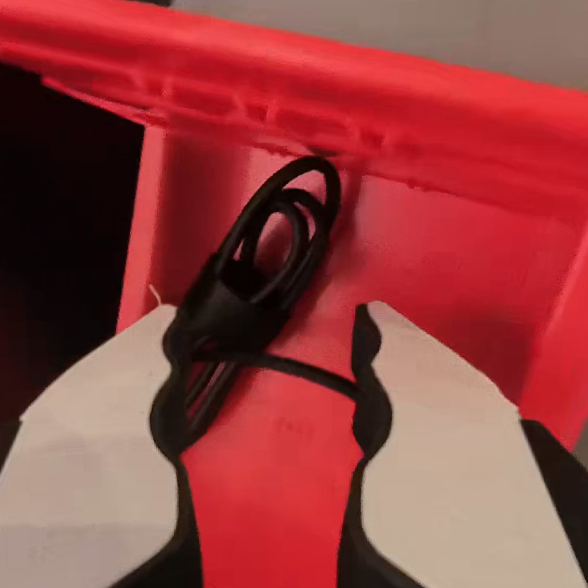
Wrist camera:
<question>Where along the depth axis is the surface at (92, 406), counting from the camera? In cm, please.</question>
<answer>Around 9.1 cm.</answer>
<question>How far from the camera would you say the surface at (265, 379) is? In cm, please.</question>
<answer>Around 20.4 cm.</answer>
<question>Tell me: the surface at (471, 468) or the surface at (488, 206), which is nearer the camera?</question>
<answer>The surface at (471, 468).</answer>
